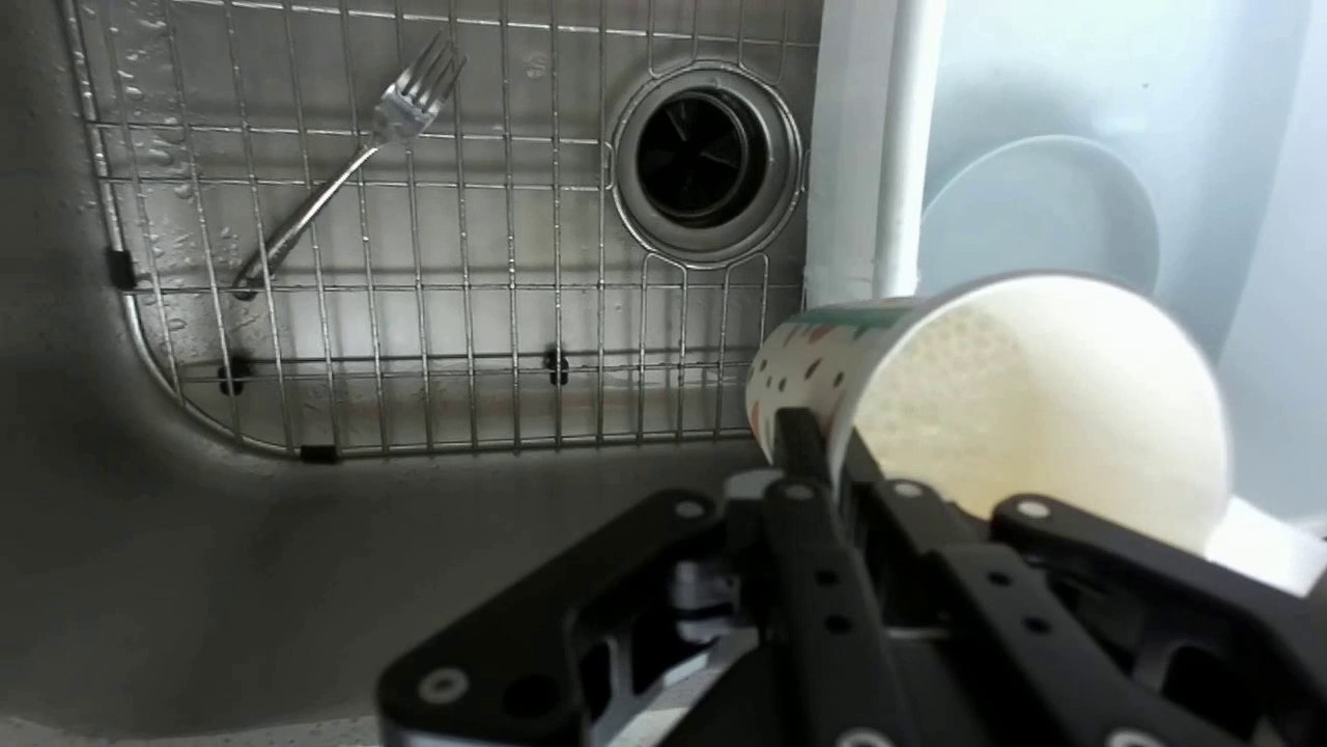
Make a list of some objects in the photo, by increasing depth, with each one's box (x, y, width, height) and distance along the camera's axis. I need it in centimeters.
- silver metal fork: [232, 29, 233, 272]; 41.0 cm
- stainless steel sink: [0, 0, 820, 737]; 42.5 cm
- white plastic bin: [808, 0, 519, 533]; 45.8 cm
- metal sink rack: [61, 0, 754, 461]; 47.5 cm
- sink drain: [613, 62, 190, 206]; 49.8 cm

